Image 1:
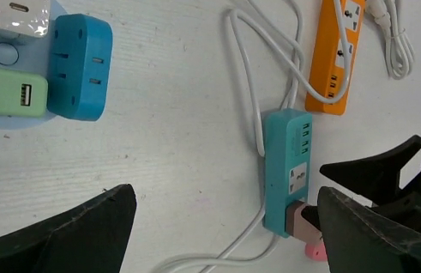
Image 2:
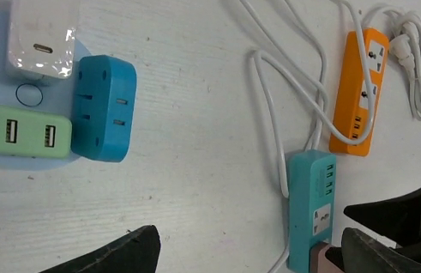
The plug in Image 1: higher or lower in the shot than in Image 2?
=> higher
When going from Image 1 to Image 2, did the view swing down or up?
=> up
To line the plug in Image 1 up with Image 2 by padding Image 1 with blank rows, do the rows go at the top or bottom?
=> top
